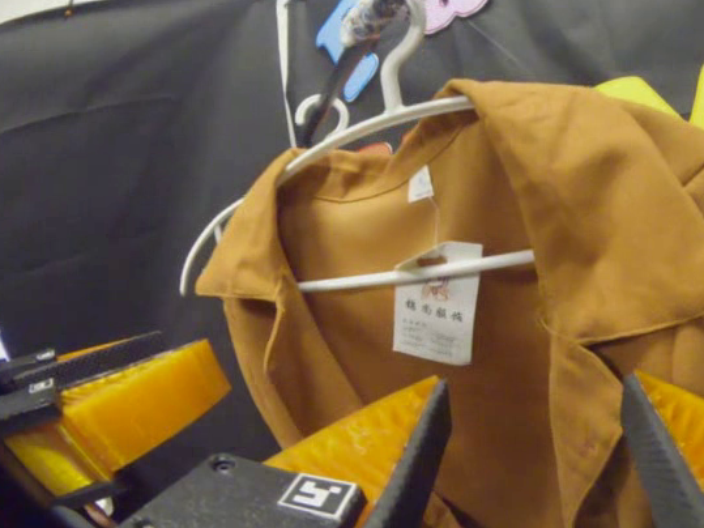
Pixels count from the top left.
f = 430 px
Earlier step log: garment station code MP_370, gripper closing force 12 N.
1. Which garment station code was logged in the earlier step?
The logged garment station code was MP_370.
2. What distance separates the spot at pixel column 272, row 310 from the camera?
293 mm
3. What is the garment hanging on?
It is hanging on a white hanger.
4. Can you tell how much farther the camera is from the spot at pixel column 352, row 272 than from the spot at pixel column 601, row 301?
124 mm
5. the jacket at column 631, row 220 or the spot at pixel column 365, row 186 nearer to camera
the jacket at column 631, row 220
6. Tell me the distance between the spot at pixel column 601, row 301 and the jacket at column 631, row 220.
42 mm
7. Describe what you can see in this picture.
A tan-brown collared garment hangs on a white hanger, with a white paper tag showing inside its open neck. Orange and black gripper parts reach in from the bottom and left. Behind it is a dark fabric backdrop, with a few colourful items partly visible near the top.
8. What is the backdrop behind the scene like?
Dark, slightly wrinkled fabric
